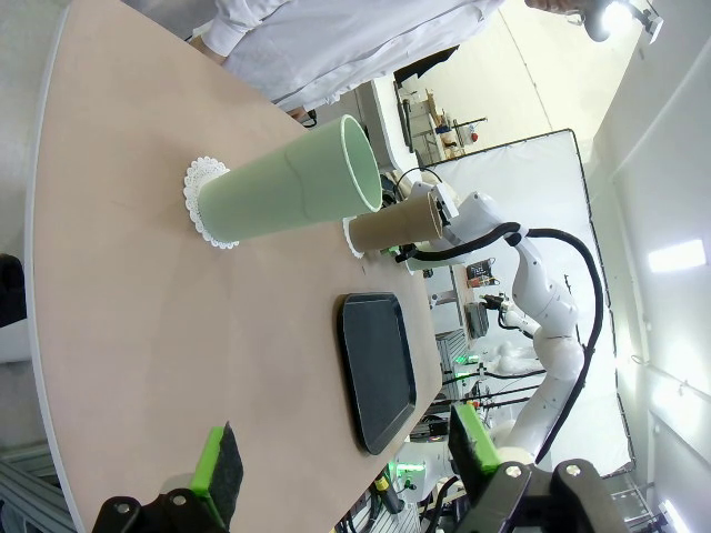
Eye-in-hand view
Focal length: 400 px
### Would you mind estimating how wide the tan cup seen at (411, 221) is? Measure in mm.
71 mm

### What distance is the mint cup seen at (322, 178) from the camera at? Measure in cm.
30.6 cm

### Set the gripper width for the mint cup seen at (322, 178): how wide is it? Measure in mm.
69 mm

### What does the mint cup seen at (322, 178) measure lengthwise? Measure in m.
0.170 m

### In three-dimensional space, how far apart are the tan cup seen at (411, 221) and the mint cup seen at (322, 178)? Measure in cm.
42.0 cm

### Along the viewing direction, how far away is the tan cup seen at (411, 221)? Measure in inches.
27.8 in

